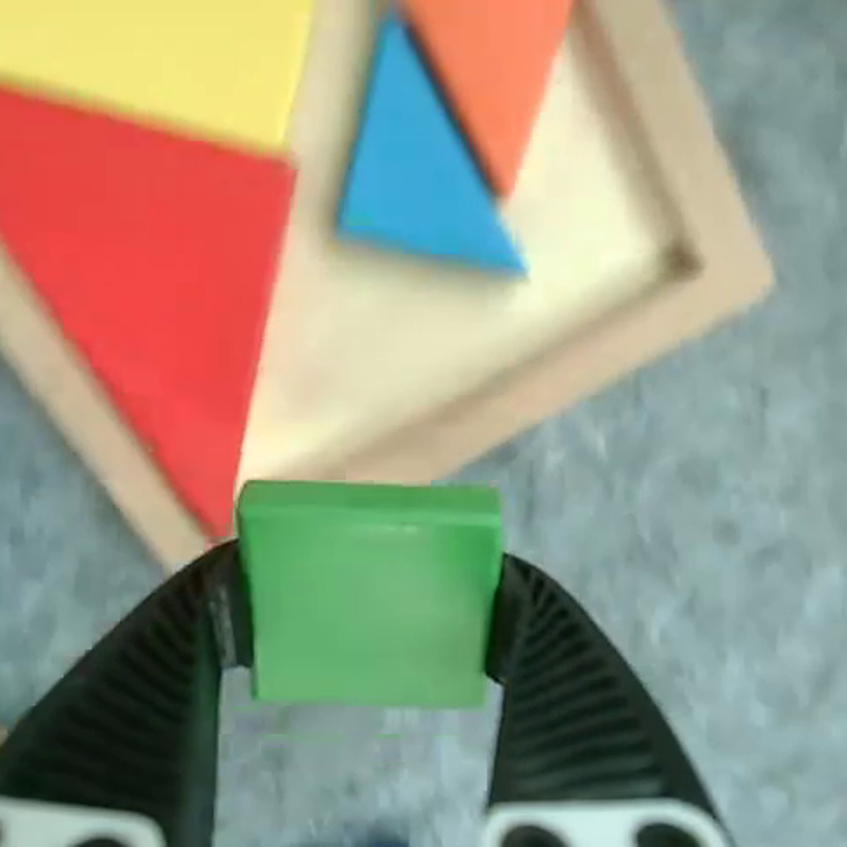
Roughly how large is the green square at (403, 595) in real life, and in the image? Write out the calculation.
True size ~ 3.4 cm
Edge pixels: (250, 591), (492, 598)
Size in pixels = sqrt((492 - 250)**2 + (598 - 591)**2) = 242 px
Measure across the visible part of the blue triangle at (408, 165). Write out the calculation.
True size ~ 2.1 cm
Edge pixels: (342, 199), (461, 139)
Size in pixels = sqrt((461 - 342)**2 + (199 - 139)**2) = 133 px
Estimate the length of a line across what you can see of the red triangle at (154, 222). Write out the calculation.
True size ~ 4.3 cm
Edge pixels: (45, 300), (250, 156)
Size in pixels = sqrt((250 - 45)**2 + (300 - 156)**2) = 251 px
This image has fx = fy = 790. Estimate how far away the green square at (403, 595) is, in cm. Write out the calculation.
Depth = focal length * true size / size in pixels = 790 * 3.4 / 242 = 11.1 cm
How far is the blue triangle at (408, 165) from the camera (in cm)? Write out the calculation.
Depth = focal length * true size / size in pixels = 790 * 2.1 / 133 = 12.5 cm
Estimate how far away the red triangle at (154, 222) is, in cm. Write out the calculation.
Depth = focal length * true size / size in pixels = 790 * 4.3 / 251 = 13.5 cm
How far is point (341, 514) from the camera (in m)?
0.108
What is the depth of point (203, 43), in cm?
12.4
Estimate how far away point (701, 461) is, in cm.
15.8
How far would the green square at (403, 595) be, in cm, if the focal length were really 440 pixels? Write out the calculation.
Depth = focal length * true size / size in pixels = 440 * 3.4 / 242 = 6.2 cm
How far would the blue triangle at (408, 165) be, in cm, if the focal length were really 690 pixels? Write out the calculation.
Depth = focal length * true size / size in pixels = 690 * 2.1 / 133 = 10.9 cm
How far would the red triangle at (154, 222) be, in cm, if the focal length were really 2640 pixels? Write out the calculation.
Depth = focal length * true size / size in pixels = 2640 * 4.3 / 251 = 45.2 cm
